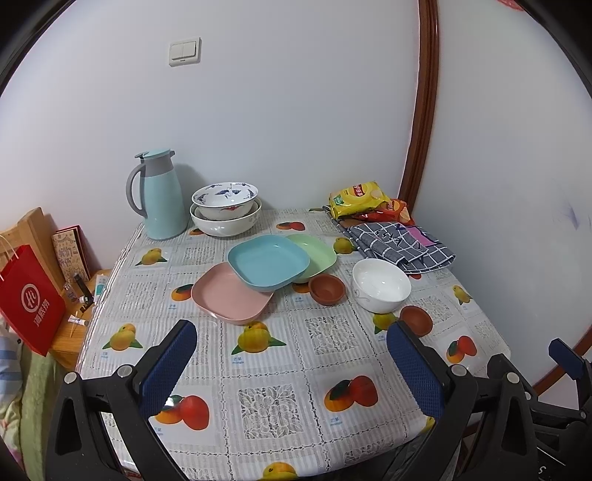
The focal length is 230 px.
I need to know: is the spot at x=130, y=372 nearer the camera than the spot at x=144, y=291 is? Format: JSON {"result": true}
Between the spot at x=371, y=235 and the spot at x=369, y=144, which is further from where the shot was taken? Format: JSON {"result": "spot at x=369, y=144"}
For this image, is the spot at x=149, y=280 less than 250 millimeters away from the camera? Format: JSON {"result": false}
